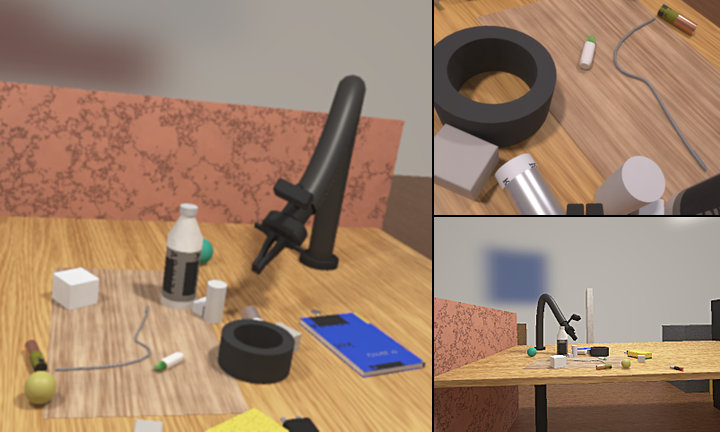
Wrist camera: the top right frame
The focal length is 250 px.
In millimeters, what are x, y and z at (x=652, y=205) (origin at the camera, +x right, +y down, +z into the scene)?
(65, 84, 213)

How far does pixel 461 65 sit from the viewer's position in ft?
0.783

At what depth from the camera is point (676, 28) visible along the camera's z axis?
16.10 inches

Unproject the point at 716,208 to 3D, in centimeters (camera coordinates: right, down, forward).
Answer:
(9.6, 6.9, 16.9)

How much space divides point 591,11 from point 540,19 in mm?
87

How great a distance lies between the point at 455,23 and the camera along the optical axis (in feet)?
0.993

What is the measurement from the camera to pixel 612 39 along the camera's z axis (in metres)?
0.355

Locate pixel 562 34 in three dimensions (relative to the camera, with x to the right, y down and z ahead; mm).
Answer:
(-20, -99, 335)

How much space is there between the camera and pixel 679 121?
0.299 meters

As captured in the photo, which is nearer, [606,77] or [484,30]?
[484,30]

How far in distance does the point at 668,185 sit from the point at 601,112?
10.1cm

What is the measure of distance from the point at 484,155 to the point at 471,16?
207 millimetres

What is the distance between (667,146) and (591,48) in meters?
0.148

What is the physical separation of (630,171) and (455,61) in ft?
0.590

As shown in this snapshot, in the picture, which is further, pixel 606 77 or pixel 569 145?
pixel 606 77

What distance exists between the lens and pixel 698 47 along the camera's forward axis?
39.4cm

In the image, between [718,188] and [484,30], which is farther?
[484,30]

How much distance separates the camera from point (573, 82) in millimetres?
293

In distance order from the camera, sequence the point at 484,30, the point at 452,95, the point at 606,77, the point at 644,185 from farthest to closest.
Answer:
the point at 606,77 > the point at 484,30 > the point at 452,95 > the point at 644,185

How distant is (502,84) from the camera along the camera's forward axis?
270 mm

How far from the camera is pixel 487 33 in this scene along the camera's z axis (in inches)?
9.41

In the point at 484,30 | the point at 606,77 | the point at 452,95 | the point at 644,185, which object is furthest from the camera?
the point at 606,77

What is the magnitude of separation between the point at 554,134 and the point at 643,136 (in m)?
0.099
